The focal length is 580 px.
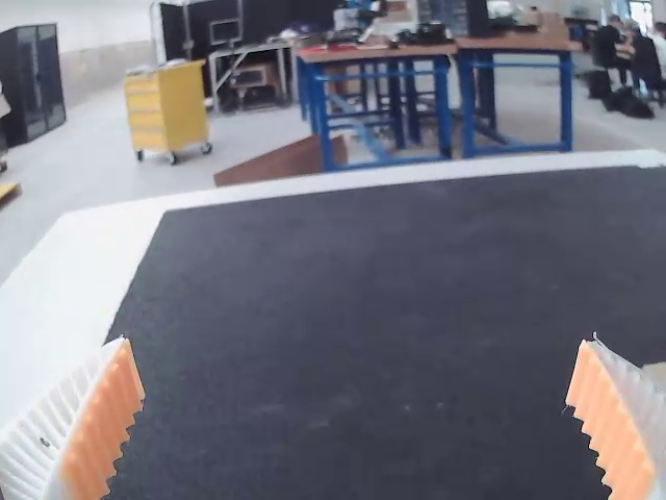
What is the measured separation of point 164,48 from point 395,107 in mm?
3495

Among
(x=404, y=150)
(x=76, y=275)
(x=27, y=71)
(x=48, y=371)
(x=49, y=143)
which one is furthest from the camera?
(x=49, y=143)

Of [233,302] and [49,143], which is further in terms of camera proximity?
[49,143]

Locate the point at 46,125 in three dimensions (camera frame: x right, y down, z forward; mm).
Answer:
(-4105, -1771, 6284)

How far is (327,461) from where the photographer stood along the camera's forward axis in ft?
1.256

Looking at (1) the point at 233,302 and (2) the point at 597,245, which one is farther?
(2) the point at 597,245

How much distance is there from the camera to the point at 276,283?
25.97 inches

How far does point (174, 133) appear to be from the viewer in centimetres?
430.7

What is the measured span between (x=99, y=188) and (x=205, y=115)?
1118mm

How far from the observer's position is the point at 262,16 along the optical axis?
603.9cm

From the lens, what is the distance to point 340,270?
0.680 metres

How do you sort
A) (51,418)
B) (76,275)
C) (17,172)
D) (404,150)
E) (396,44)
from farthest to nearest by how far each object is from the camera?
(17,172) → (404,150) → (396,44) → (76,275) → (51,418)

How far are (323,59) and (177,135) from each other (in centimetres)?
209.8

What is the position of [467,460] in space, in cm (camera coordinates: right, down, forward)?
(7.6, 13.9, 37.2)

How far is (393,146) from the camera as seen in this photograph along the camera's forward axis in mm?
3994

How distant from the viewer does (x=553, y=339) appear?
0.506 metres

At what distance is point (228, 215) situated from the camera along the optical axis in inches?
35.55

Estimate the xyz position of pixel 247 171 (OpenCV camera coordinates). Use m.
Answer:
(-0.568, -0.452, 2.852)

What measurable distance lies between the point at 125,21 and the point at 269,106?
9.805 ft

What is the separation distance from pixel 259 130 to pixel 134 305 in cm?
486.0

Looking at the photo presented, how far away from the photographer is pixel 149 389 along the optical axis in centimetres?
47.1

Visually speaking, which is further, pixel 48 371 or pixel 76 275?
pixel 76 275

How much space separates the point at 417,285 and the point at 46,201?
13.301ft
